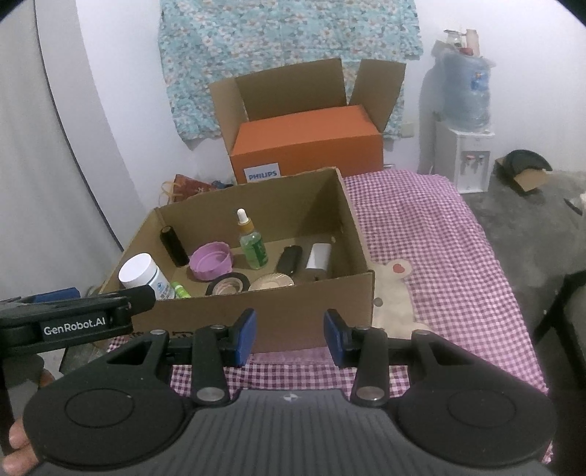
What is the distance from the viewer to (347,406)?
0.052 m

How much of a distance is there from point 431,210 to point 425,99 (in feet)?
3.888

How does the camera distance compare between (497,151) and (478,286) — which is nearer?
(478,286)

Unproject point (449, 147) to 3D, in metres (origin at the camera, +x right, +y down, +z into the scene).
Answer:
(0.831, -0.540, 1.188)

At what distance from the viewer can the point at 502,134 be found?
1.235 meters

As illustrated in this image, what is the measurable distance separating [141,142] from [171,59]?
55.9 cm

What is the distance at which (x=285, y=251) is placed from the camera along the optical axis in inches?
16.34

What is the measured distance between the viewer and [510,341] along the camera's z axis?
0.229 m

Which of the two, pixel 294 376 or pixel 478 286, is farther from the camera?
pixel 478 286

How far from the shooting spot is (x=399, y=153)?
4.695 ft

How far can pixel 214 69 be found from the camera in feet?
3.790

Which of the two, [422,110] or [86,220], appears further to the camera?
[422,110]

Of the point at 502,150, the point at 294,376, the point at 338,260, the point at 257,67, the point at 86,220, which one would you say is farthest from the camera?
the point at 502,150

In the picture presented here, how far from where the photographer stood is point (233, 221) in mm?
437

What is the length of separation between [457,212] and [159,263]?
520mm

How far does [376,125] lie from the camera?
70.0 cm

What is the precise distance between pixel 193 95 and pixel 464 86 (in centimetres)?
141.3

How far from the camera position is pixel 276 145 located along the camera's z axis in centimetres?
70.8

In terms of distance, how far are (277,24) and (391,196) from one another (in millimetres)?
1161

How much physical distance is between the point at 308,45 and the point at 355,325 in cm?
135.8

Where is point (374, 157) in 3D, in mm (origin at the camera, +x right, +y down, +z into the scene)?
(231, -257, 704)

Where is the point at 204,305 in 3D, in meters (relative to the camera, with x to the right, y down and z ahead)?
(-0.081, 0.052, 0.243)

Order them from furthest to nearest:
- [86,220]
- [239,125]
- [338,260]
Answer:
1. [86,220]
2. [239,125]
3. [338,260]
